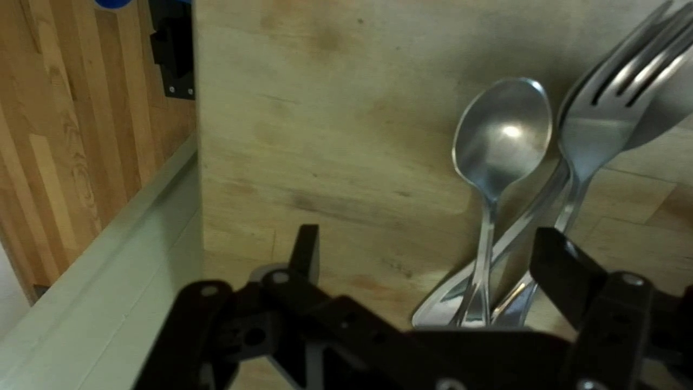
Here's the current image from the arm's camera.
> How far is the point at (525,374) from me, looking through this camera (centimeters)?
8.3 centimetres
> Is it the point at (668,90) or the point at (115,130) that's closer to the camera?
The point at (668,90)
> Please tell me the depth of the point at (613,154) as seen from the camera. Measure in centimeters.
15.2 centimetres
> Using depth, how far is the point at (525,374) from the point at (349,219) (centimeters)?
11.8 centimetres
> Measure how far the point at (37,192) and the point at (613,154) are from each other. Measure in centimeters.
170.1 centimetres
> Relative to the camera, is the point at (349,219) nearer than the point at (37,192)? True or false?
True
